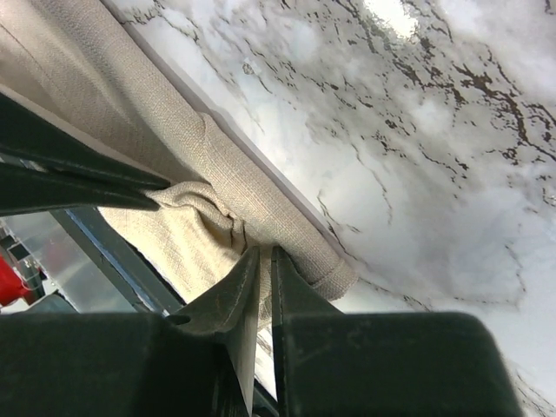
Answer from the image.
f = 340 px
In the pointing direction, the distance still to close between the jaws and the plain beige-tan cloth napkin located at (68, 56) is 0.066 m.
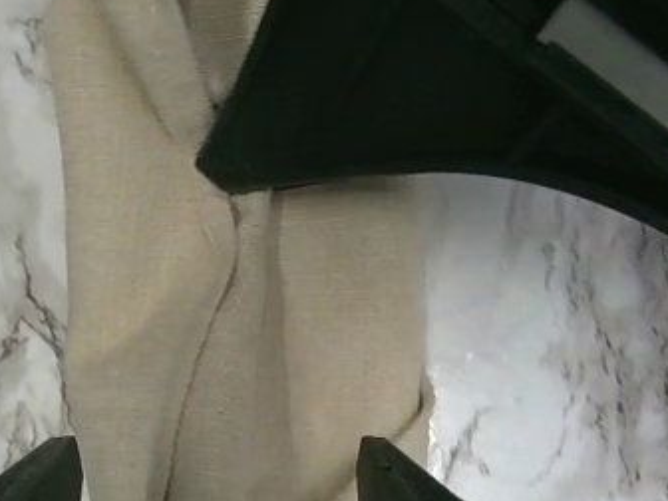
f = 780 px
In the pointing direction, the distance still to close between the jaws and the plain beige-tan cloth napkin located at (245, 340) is 0.063 m.
